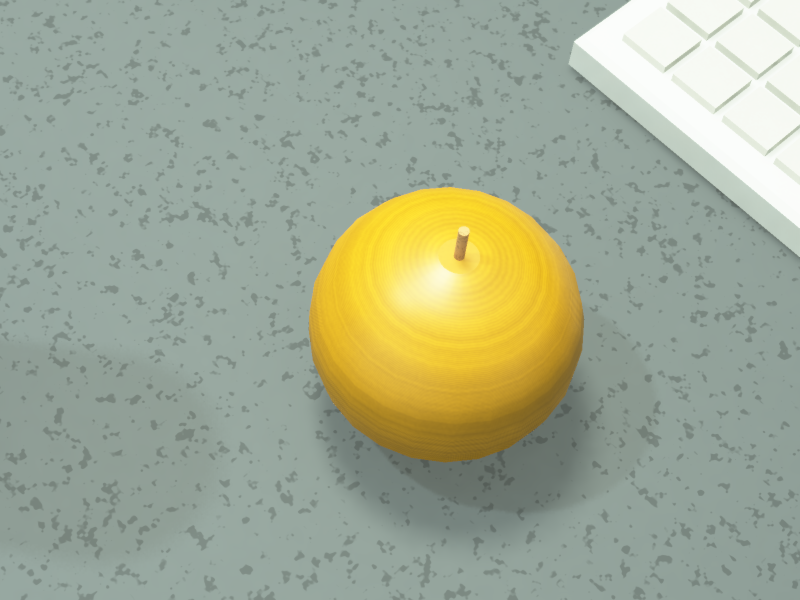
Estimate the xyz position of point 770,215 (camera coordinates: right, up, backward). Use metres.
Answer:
(0.101, 0.023, -0.431)

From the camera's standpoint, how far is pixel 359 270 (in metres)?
0.357

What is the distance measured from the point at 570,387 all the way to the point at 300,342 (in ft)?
0.233

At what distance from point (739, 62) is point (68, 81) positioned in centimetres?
19.1

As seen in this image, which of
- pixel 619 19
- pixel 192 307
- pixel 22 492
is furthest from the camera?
pixel 619 19

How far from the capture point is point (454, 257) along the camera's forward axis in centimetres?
35.3

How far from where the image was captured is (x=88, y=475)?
0.385 metres

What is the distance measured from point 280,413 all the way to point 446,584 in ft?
0.199

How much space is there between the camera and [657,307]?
1.385ft

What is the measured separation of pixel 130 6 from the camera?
18.24 inches

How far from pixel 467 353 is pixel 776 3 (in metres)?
0.177

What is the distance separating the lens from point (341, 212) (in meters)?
0.431

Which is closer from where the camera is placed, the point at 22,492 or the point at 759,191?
the point at 22,492

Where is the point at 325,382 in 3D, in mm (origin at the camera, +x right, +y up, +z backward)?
(-18, -19, -370)

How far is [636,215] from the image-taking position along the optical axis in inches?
17.22

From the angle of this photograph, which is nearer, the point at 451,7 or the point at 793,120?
the point at 793,120

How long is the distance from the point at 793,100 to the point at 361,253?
0.151 m

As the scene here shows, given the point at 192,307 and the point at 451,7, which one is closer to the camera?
the point at 192,307

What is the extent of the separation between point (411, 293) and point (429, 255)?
1.0cm

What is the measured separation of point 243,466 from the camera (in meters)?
0.389

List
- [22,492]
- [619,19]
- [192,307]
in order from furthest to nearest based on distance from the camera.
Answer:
1. [619,19]
2. [192,307]
3. [22,492]

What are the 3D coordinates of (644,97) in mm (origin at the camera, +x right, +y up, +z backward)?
(69, 57, -444)

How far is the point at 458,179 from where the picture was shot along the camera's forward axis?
43.9cm
